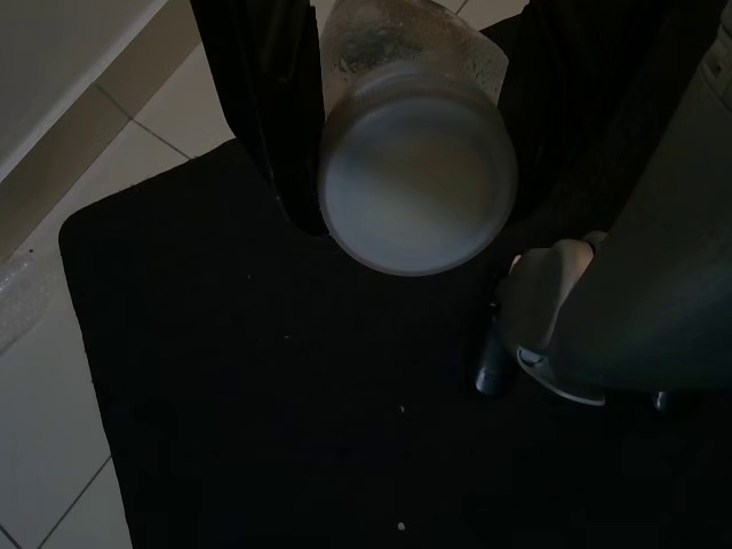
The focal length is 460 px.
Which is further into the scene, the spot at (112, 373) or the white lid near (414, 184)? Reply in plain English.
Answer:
In this photo, of the spot at (112, 373) and the white lid near (414, 184), the more distant one is the spot at (112, 373).
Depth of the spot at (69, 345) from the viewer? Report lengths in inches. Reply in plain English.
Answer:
From the viewpoint of this photo, the spot at (69, 345) is 24.6 inches away.
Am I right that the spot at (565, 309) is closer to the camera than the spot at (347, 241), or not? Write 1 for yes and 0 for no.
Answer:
0
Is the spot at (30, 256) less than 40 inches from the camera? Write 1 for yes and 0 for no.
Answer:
1
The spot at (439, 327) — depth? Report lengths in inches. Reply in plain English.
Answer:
The depth of the spot at (439, 327) is 21.8 inches.
